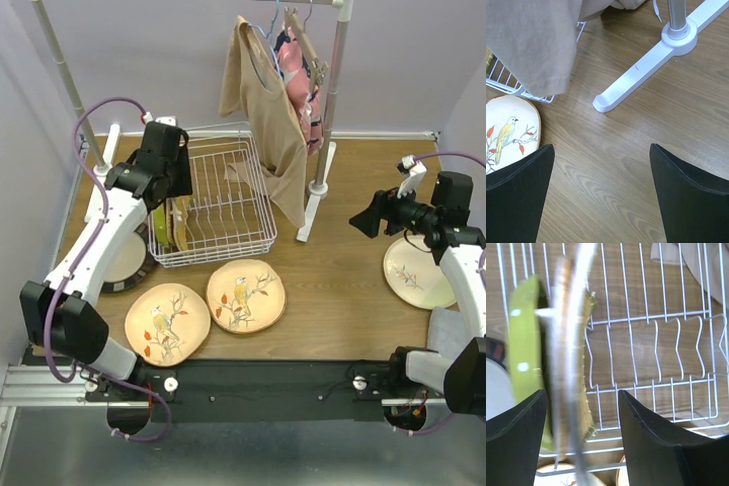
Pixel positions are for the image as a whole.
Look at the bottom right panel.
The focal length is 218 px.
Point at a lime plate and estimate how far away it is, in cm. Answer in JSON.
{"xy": [526, 354], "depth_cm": 16.1}
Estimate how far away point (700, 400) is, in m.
0.375
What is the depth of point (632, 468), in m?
0.103
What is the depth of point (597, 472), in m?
0.379
